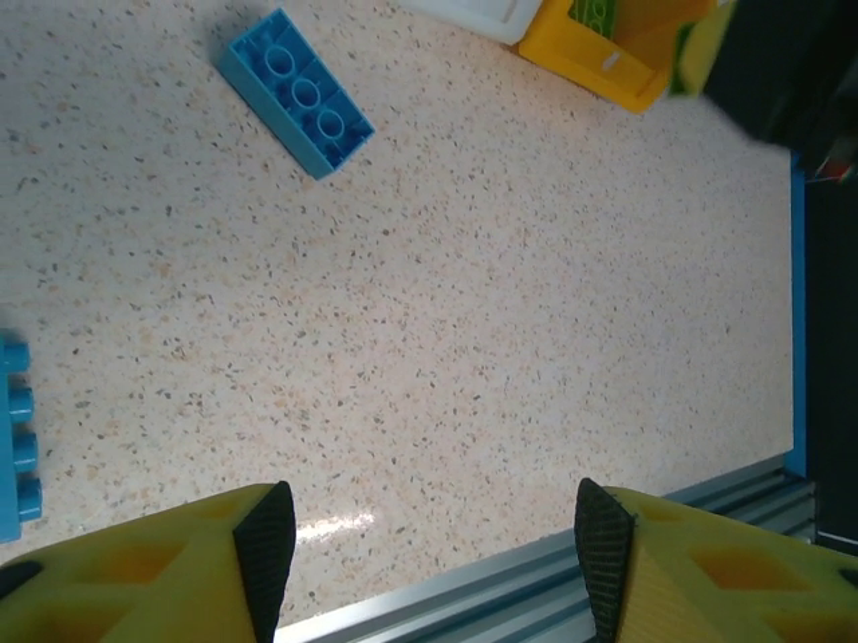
Assuming grippers parked at each side edge of the image and the closer one picks things up, will the right gripper pick up the orange-yellow bin at 626,67?
yes
To slide the orange-yellow bin at 626,67 toward the centre of the photo, which side of it should you push on, left or right?
right
If the gripper was sweeping rightward in the camera view to line up with the blue brick at 270,63 and stopped now, which describes its error, overshot or stopped short?
overshot
Panning which way, right or left, would be sensible if you want the blue brick at 270,63 centred in the shot?
left
